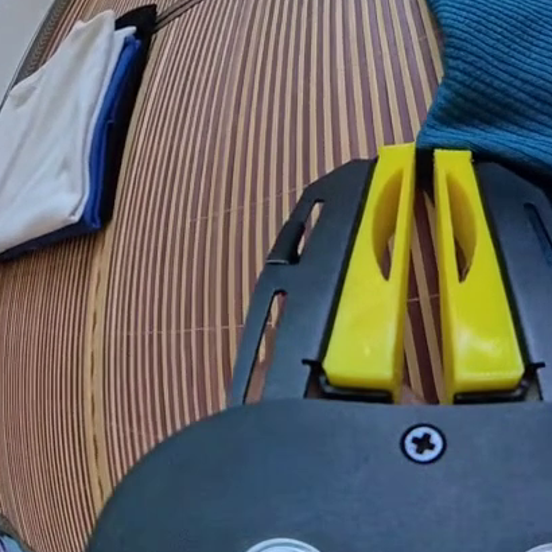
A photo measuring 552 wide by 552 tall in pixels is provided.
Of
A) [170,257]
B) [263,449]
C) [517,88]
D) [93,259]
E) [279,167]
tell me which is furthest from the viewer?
[93,259]

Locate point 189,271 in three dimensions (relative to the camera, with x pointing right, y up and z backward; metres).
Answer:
(-0.066, 0.001, -0.298)

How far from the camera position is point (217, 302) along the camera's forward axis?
276 millimetres

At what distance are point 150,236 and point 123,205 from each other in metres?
0.072

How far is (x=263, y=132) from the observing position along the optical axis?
0.277 m

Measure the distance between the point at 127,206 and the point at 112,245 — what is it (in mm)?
41

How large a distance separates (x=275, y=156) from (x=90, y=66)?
1.038 feet

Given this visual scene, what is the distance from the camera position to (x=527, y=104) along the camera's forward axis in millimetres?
141

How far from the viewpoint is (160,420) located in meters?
0.296

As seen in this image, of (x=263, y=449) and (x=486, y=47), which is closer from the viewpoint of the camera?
(x=263, y=449)

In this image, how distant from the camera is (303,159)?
24.6 centimetres

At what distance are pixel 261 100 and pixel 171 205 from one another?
118 mm

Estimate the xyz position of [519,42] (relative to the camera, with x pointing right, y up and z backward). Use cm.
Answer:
(12.5, 12.1, -14.3)

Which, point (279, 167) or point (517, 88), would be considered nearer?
point (517, 88)

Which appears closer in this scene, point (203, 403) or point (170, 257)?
point (203, 403)

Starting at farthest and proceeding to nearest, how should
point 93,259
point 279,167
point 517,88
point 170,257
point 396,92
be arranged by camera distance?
point 93,259 > point 170,257 > point 279,167 > point 396,92 > point 517,88

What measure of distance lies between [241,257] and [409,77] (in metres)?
0.166

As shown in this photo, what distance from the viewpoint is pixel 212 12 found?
37.9cm

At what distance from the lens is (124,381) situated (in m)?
0.330

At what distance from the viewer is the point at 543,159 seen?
131mm

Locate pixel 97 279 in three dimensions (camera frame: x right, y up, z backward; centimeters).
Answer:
(-18.4, -1.3, -38.9)

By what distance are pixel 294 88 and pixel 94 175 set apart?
0.812ft

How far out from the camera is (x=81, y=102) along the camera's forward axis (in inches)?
15.57
